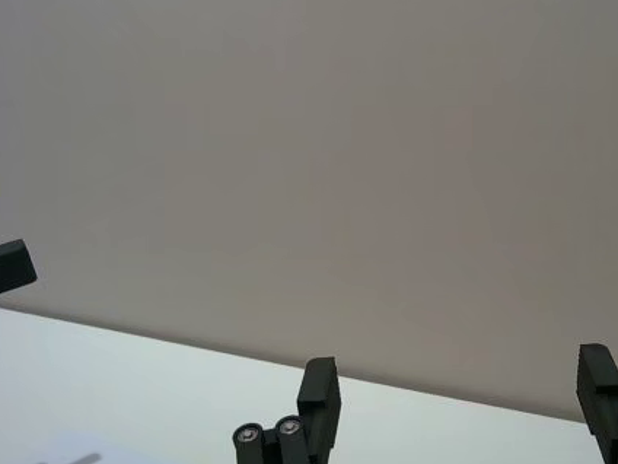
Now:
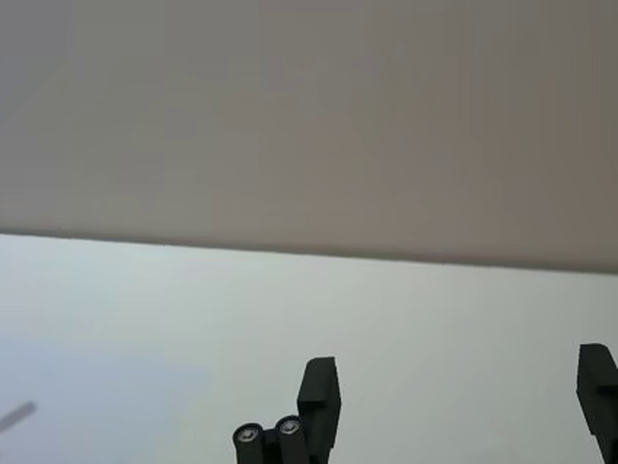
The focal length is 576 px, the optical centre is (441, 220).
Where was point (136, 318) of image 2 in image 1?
hidden
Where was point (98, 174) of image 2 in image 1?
[235, 290]
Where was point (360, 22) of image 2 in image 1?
[508, 169]
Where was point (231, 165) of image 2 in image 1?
[360, 295]
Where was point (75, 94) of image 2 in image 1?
[227, 216]
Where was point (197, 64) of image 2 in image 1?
[342, 198]
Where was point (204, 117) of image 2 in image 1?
[342, 247]
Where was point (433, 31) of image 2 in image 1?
[583, 182]
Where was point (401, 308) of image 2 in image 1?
out of view
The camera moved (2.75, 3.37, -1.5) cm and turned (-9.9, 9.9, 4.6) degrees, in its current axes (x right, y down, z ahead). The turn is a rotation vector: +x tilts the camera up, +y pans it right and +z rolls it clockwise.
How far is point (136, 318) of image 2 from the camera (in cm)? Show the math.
Match in image 1: hidden, so can't triangulate
Depth: about 42.6 cm
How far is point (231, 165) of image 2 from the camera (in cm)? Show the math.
Match in image 1: (360, 295)
Lens distortion: small
Corrected for the turn = (360, 295) rotated by (9.9, -9.9, -4.6) degrees = (258, 206)
Parallax in y = 206 - 165 = 41 px
Pixels from centre = 206 - 220 = -14 px
Depth = (focal length * move down - pixels from centre * move ahead) / parallax = (576 * 3.37 - (-14) * (-1.5)) / 41 = (1941.12 - 21) / 41 = 1920.12 / 41 = 46.8 cm
